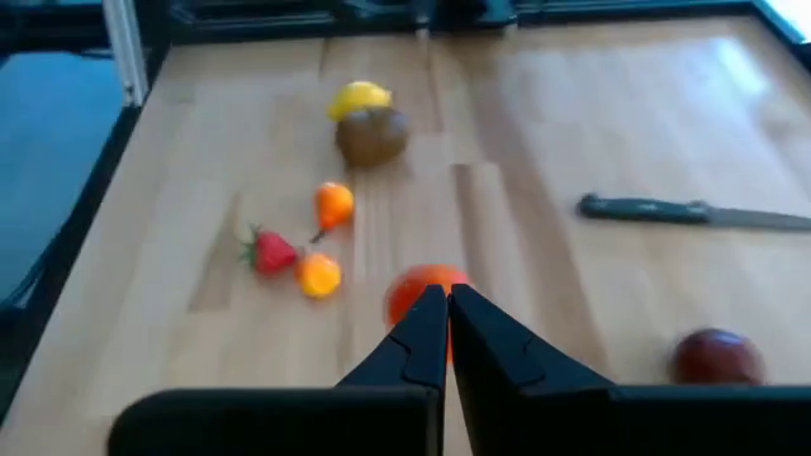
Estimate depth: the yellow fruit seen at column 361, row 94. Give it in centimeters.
38.1 cm

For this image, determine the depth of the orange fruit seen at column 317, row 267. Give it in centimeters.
29.7 cm

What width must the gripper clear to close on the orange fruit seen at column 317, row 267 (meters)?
0.032 m

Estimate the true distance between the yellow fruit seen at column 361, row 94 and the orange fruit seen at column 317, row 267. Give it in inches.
7.0 in

